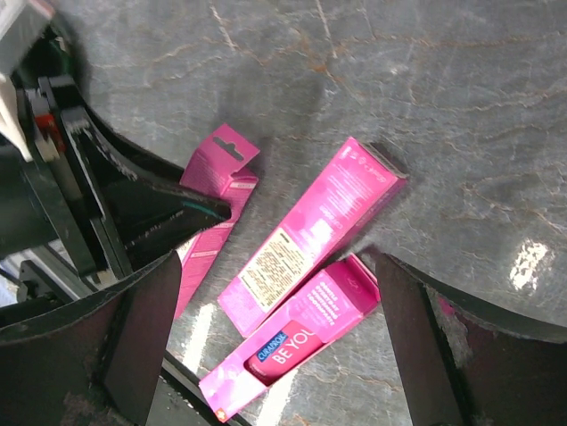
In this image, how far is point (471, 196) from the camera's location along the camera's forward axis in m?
0.204

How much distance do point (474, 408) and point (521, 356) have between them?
0.023 metres

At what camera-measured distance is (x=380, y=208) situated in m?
0.229

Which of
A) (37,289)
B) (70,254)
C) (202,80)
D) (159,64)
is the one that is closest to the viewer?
(70,254)

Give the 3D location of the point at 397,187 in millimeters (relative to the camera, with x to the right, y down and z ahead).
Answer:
(69, -15, 212)

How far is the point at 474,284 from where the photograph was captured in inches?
8.14

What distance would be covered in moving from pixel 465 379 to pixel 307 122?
205 mm

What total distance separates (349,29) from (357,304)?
181mm

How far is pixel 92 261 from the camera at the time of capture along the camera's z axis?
192 millimetres

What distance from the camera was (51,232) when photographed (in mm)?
185

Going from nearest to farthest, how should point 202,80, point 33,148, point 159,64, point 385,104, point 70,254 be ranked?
point 33,148, point 70,254, point 385,104, point 202,80, point 159,64

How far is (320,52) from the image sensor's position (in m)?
0.245

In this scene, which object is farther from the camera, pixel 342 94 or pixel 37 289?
pixel 37 289

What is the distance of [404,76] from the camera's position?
218mm

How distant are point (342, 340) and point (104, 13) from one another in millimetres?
395

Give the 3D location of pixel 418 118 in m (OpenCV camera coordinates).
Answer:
(0.084, -0.059, 0.216)

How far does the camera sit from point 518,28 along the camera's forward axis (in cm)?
18.7

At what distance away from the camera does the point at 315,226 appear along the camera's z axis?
220 millimetres

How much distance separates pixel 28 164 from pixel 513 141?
0.248 meters

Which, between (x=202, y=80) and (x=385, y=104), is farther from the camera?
(x=202, y=80)

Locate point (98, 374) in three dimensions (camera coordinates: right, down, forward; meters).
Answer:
(-0.045, 0.039, 0.083)

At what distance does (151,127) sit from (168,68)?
5.8cm

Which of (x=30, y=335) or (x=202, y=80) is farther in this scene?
(x=202, y=80)
